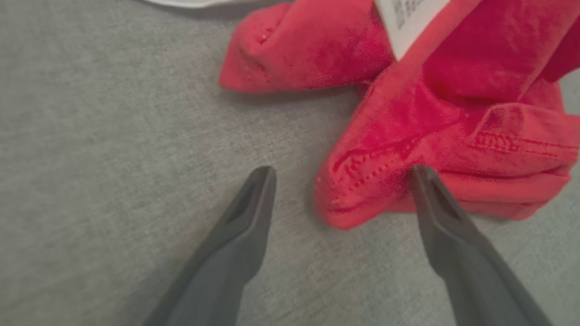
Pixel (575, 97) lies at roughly 0.201 meters from the camera.
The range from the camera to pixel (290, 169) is 0.119 meters.
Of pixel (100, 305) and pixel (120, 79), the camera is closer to pixel (100, 305).
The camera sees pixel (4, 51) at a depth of 0.108 meters.
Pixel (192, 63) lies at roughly 0.124 meters from the camera.
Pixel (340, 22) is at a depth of 0.102 meters.
